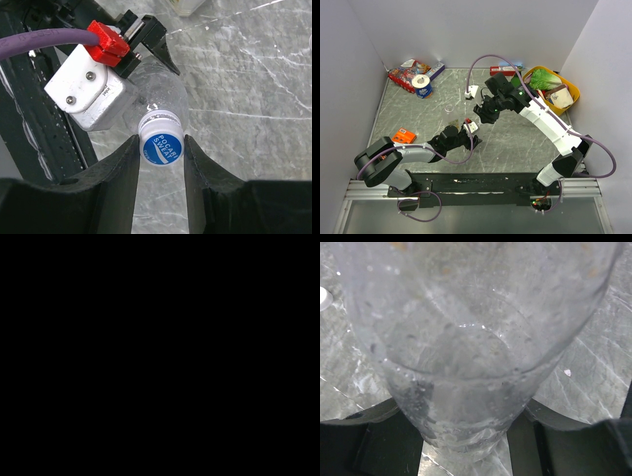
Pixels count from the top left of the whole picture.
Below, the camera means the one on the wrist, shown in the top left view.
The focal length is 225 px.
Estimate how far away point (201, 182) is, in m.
0.074
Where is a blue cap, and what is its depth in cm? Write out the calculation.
Pixel: (163, 148)
Edge pixels: (158, 109), (163, 166)
Size in pixels = √((163 − 158)² + (166 − 109)²) = 57 px
Actual size ≈ 3.8 cm
Distance from the camera = focal length × actual size / size in pixels = 225 × 3.8 / 57 = 15.0 cm
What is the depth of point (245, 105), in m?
0.402
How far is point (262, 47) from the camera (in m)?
0.380
